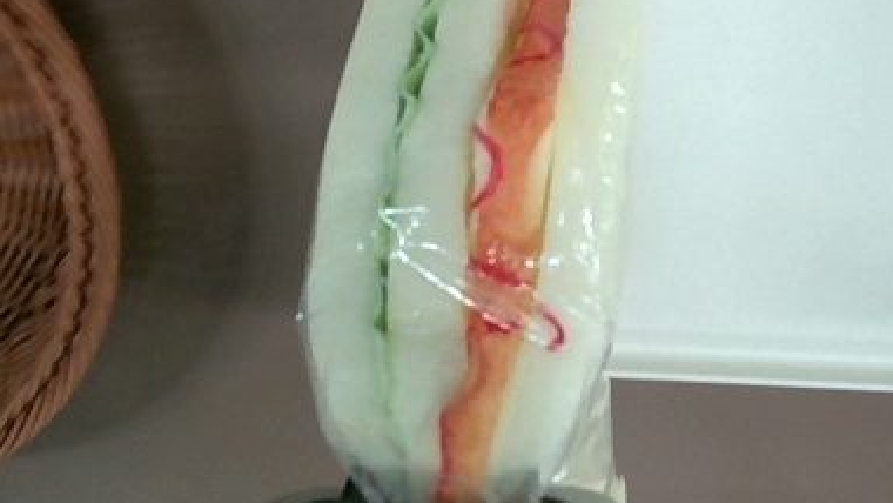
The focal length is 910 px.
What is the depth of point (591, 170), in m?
0.138
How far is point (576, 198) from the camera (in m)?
0.135
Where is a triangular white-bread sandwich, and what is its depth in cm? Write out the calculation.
Position in the image: (471, 200)
Opposite edges: (312, 256), (615, 297)
Size in pixels = sqrt((615 - 312)**2 + (297 - 256)**2) = 306 px
Physical size ~ 4.5 cm
Distance from the camera = focal length * physical size / size in pixels = 910 * 4.5 / 306 = 13.4 cm
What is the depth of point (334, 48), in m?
0.375
